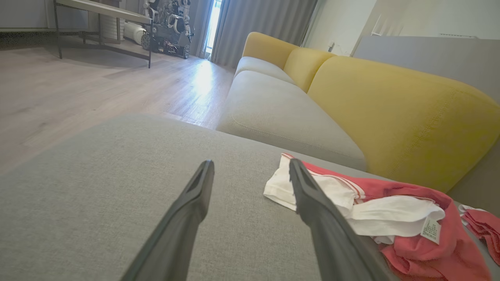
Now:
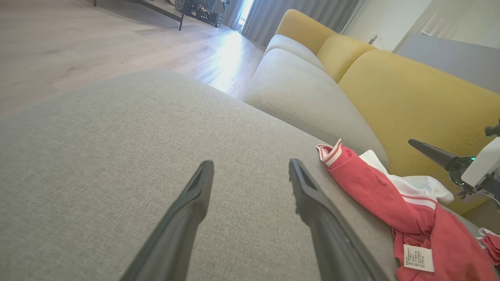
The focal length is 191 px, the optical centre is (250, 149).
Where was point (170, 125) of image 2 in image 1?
[140, 170]
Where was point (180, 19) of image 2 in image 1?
[148, 57]
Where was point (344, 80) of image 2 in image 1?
[312, 89]
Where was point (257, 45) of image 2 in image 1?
[227, 69]
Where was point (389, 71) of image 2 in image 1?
[349, 74]
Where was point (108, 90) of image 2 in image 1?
[75, 146]
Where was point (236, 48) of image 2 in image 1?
[207, 75]
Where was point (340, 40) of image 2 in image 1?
[301, 53]
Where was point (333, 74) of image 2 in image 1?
[301, 85]
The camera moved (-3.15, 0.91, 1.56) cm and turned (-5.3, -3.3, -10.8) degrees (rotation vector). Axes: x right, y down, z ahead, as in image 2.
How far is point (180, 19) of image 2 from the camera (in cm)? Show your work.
Match in image 1: (148, 57)
Lens distortion: small
Corrected for the turn = (148, 57) rotated by (5.3, 3.3, 10.8) degrees = (178, 20)
Disparity in x = 178 - 180 = -2 px, too small to triangulate
Estimated depth ≈ 183.2 cm
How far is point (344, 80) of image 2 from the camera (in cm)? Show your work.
Match in image 1: (312, 89)
Lens distortion: small
Corrected for the turn = (312, 89) rotated by (5.3, 3.3, 10.8) degrees = (339, 82)
Disparity in x = 339 - 344 = -5 px, too small to triangulate
Estimated depth ≈ 140.3 cm
